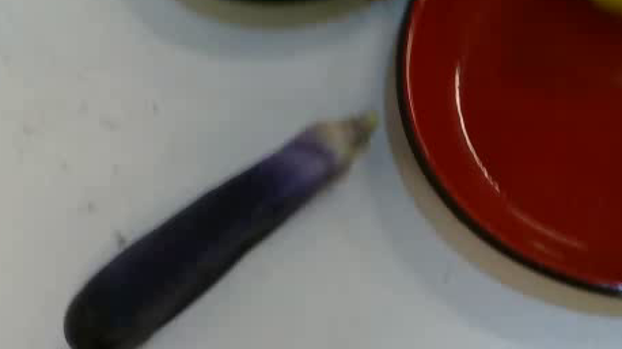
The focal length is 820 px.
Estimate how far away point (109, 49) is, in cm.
51.1
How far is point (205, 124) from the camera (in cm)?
48.6
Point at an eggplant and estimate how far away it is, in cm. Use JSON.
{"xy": [167, 269], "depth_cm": 42.9}
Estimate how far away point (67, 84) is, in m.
0.511
